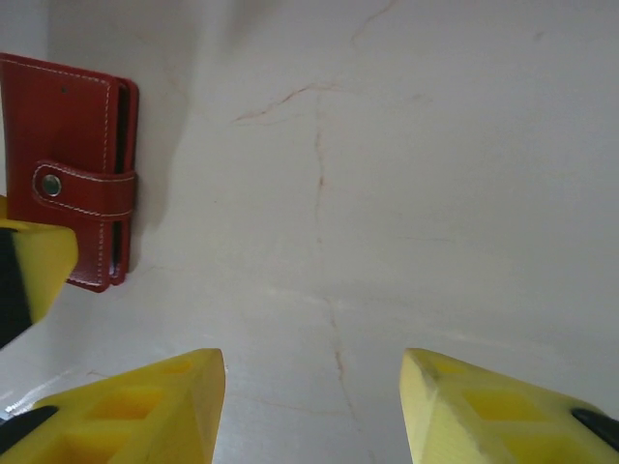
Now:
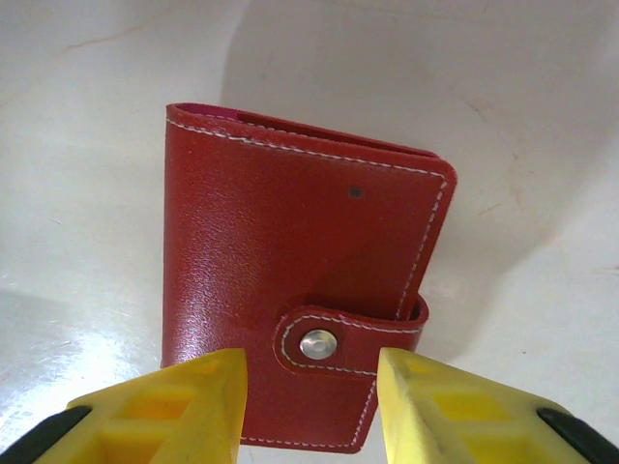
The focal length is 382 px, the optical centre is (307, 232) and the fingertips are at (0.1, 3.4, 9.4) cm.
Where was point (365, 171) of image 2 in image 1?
[67, 78]
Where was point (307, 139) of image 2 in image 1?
[33, 63]
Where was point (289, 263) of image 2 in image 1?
[37, 136]
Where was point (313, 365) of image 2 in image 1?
[51, 201]
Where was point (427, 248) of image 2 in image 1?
[110, 128]
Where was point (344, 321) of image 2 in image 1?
[64, 170]
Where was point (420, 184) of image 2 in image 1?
[96, 87]
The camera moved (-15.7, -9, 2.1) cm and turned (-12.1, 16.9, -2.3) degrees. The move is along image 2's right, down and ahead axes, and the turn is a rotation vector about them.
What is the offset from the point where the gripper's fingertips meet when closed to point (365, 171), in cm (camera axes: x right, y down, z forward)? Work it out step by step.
In image 1: (67, 78)
Lens distortion: small
Corrected for the turn = (67, 78) rotated by (12.1, -16.9, 2.3) degrees = (-181, -117)
Shift in x = -181 - 365 = -546 px
Pixels from centre = -181 - 307 = -488 px
Depth = (focal length * move right - pixels from centre * move ahead) / shift = (382 * (-15.7) - (-488) * 2.1) / (-546) = (-5997.4 - (-1024.8)) / (-546) = -4972.6 / (-546) = 9.1 cm
Right of the camera = (x - centre x) * depth / focal length = (365 - 307) * 9.1 / 382 = 1.4 cm
Down from the camera = (y - centre y) * depth / focal length = (171 - 232) * 9.1 / 382 = -1.5 cm
Offset = (right, down, depth) - fingertips = (1.4, -1.5, 9.1) - (0.1, 3.4, 9.4) = (1.3, -4.9, -0.3) cm
Between the fingers? no
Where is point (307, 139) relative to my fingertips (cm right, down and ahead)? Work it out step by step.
In image 1: (33, 63)
Lens distortion: small
Corrected for the turn = (33, 63) rotated by (12.1, -16.9, 2.3) degrees = (-257, -159)
Shift in x = -257 - 307 = -564 px
Pixels from centre = -257 - 307 = -564 px
Depth = (focal length * move right - pixels from centre * move ahead) / shift = (382 * (-15.7) - (-564) * 2.1) / (-564) = (-5997.4 - (-1184.4)) / (-564) = -4813 / (-564) = 8.5 cm
Right of the camera = (x - centre x) * depth / focal length = (307 - 307) * 8.5 / 382 = 0.0 cm
Down from the camera = (y - centre y) * depth / focal length = (139 - 232) * 8.5 / 382 = -2.1 cm
Offset = (right, down, depth) - fingertips = (0.0, -2.1, 8.5) - (0.1, 3.4, 9.4) = (-0.1, -5.5, -0.9) cm
Between the fingers? no
